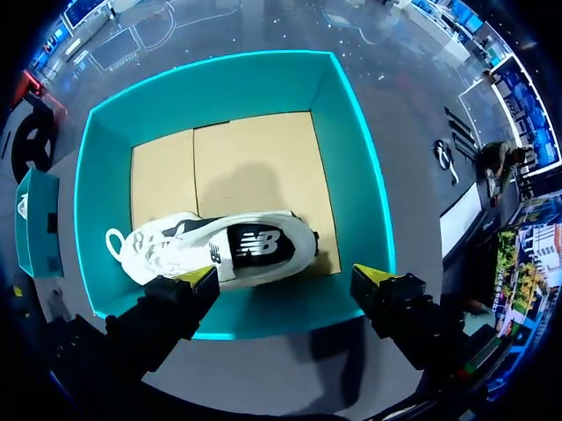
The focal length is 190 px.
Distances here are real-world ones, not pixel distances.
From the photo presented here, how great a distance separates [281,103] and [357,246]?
24.3 centimetres

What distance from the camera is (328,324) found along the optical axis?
138 mm

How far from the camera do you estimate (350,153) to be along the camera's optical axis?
0.20m

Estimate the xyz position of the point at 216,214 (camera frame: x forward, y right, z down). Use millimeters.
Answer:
(274, -106, 19)

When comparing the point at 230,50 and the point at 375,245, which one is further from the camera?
the point at 230,50

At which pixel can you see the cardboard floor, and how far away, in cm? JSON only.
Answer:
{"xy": [250, 161], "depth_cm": 28.8}

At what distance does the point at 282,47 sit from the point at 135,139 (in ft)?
1.28

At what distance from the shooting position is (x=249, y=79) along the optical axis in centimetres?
20.8

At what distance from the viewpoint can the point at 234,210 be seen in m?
0.28

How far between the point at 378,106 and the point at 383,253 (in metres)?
0.34

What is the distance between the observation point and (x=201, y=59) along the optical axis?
1.042 feet

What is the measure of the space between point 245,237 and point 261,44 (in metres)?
0.45

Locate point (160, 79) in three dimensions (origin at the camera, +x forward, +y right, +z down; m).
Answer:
(0.157, -0.158, -0.156)

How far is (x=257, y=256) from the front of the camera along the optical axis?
0.22 meters

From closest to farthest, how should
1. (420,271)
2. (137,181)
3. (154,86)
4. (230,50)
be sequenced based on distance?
(154,86), (137,181), (420,271), (230,50)

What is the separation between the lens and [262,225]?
0.22 meters

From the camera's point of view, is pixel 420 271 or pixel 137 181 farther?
pixel 420 271

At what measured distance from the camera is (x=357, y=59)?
36.7 centimetres
